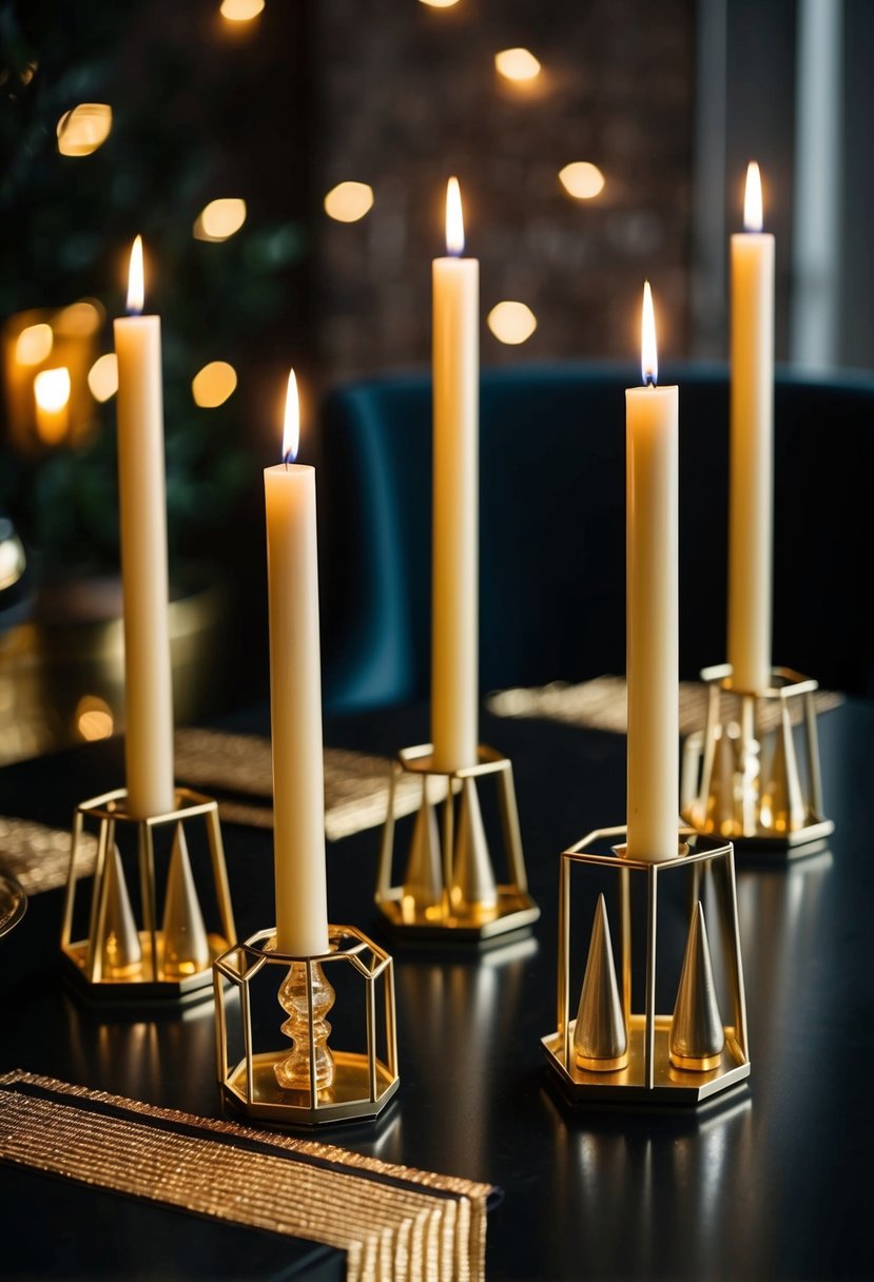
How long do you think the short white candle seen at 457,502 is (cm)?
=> 28.0 cm.
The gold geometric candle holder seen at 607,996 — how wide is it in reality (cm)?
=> 7.5 cm.
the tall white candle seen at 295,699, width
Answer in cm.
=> 1.8 cm.
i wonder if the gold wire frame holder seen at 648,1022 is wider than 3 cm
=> Yes.
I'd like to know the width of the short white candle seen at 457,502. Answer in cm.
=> 2.0 cm.
